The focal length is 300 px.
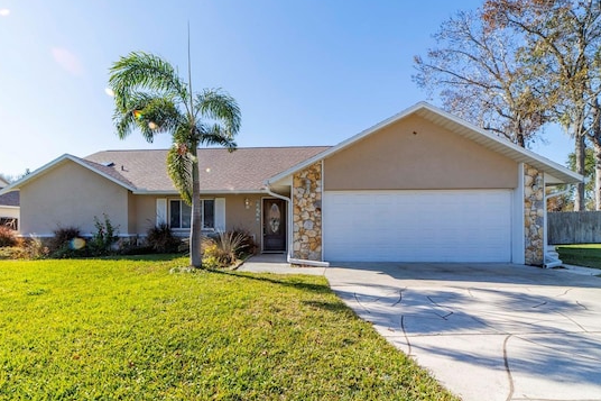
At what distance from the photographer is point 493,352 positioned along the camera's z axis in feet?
11.9

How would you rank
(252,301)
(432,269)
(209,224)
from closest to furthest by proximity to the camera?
1. (252,301)
2. (432,269)
3. (209,224)

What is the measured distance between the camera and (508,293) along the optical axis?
6211 mm

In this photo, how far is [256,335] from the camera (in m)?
3.93

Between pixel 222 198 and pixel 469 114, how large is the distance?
17.4 meters

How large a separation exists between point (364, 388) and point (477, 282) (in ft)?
18.4

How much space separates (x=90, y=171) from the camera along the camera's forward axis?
12.8 meters

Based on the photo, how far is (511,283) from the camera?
277 inches

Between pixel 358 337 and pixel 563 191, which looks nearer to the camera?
pixel 358 337

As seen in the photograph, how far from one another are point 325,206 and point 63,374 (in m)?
7.74

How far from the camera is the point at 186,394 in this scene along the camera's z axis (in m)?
2.66

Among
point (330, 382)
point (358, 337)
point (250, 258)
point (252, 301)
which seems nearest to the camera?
point (330, 382)

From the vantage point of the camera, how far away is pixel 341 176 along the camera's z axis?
9594mm

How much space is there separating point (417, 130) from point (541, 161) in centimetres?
354

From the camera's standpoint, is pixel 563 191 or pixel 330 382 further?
pixel 563 191

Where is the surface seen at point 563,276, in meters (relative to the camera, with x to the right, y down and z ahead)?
(6.68, 1.96, 7.75)

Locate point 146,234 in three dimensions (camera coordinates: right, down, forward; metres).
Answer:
(-7.05, 1.54, 13.15)

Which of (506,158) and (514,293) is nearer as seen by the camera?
(514,293)

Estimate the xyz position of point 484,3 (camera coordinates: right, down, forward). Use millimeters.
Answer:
(10579, -11280, 17918)

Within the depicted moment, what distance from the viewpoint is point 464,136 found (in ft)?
31.5

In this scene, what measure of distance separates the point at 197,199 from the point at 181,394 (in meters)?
6.41

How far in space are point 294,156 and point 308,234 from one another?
24.7 feet

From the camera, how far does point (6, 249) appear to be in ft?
38.1
